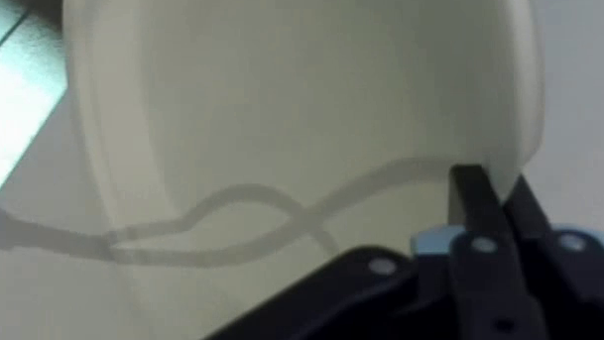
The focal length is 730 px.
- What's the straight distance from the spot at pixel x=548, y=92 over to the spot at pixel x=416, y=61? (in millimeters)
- 103 millimeters
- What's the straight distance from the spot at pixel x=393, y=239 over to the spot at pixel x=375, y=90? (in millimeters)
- 41 millimeters
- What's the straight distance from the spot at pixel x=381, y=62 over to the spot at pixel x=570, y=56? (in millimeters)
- 105 millimeters
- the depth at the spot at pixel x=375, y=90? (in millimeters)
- 195 millimeters
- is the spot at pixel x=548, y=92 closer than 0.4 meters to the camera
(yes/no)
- yes
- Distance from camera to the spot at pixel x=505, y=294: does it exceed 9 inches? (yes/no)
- no
